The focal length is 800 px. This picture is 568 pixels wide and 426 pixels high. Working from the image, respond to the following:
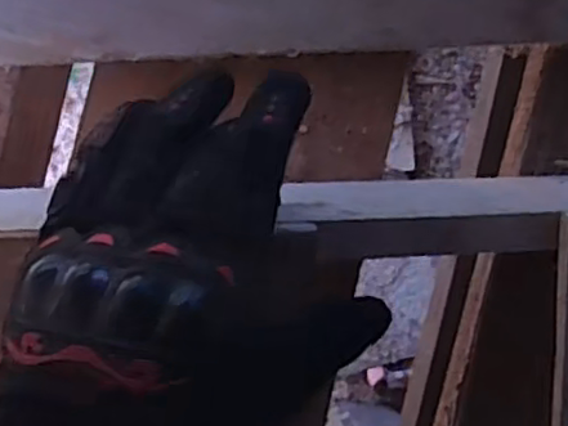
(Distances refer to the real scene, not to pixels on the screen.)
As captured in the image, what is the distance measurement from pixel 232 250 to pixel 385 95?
0.633 ft

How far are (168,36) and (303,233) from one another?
0.511 feet

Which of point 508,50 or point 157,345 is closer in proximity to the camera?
point 157,345

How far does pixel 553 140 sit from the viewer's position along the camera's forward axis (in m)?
0.47

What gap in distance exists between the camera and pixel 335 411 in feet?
3.52

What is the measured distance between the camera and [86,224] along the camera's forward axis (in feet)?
1.06

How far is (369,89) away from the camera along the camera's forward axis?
1.500 feet

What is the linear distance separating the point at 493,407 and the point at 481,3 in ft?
0.78

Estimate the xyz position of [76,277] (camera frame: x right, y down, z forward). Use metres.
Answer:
(-0.073, 0.022, 0.304)

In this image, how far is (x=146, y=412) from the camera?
28.2 cm

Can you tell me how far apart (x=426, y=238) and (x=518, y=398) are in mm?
150

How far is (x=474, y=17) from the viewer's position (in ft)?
1.47

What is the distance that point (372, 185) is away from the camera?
0.44 metres

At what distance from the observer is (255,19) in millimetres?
444

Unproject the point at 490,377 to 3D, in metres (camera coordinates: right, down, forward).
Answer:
(0.123, 0.097, 0.468)

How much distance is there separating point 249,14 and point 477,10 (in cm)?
13.1

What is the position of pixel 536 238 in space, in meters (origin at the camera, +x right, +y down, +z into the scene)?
(0.123, 0.013, 0.375)

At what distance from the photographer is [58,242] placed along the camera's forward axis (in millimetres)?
320

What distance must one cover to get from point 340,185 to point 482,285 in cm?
11.0
